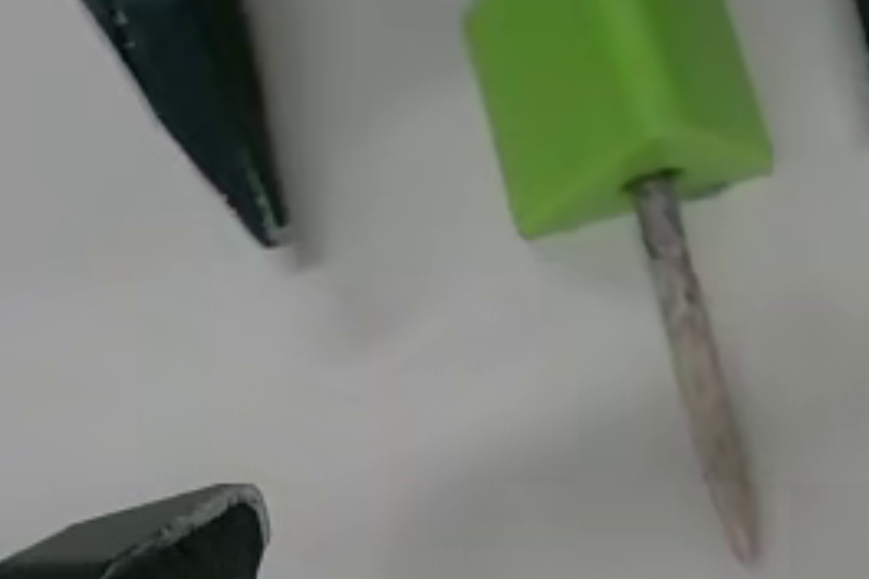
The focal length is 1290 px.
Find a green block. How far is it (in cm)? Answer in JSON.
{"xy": [604, 50], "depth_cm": 13.6}
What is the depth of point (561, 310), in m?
0.16
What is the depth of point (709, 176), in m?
0.15
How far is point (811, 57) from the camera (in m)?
0.16
